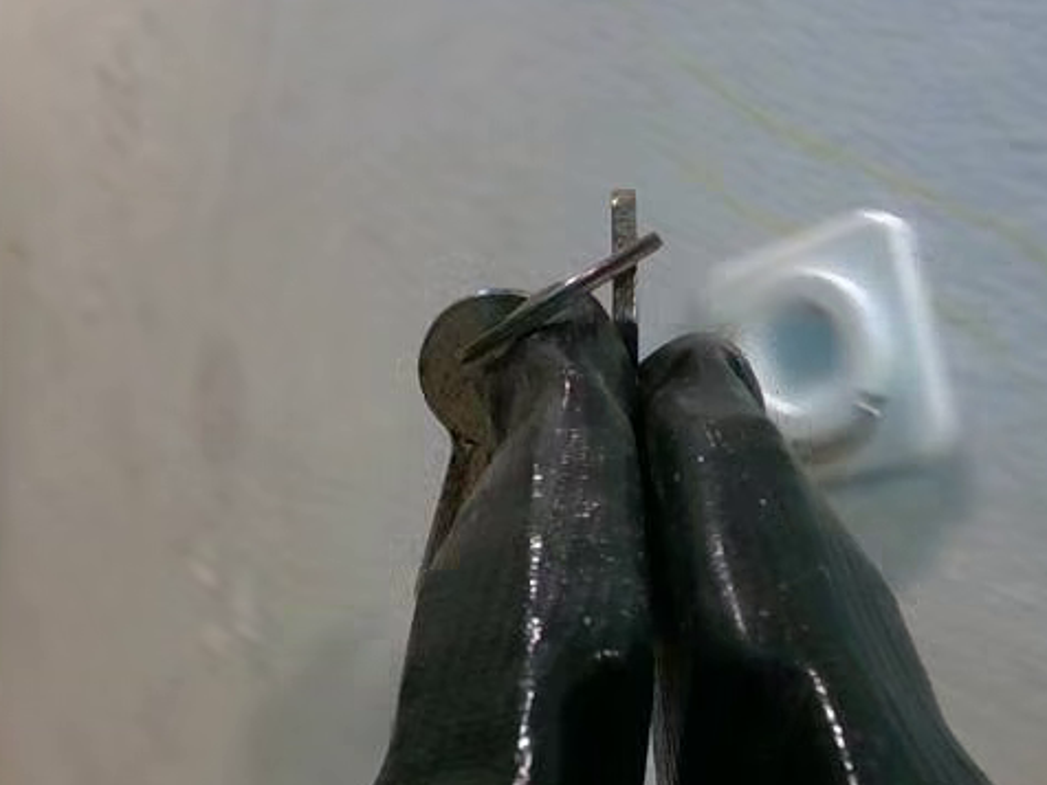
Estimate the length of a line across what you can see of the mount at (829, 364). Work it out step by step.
Actual span: about 4.2 cm
Endpoints: (796, 233), (858, 476)
Apparent span = sqrt((858 - 796)^2 + (476 - 233)^2) = 251 px
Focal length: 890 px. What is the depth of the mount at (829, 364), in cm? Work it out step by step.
Distance from the camera = focal length * actual span / apparent span = 890 * 4.2 / 251 = 14.9 cm
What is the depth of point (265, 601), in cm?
30.8
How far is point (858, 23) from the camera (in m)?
0.150
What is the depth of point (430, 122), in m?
0.245
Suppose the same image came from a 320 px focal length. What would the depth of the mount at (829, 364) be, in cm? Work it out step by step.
Distance from the camera = focal length * actual span / apparent span = 320 * 4.2 / 251 = 5.4 cm
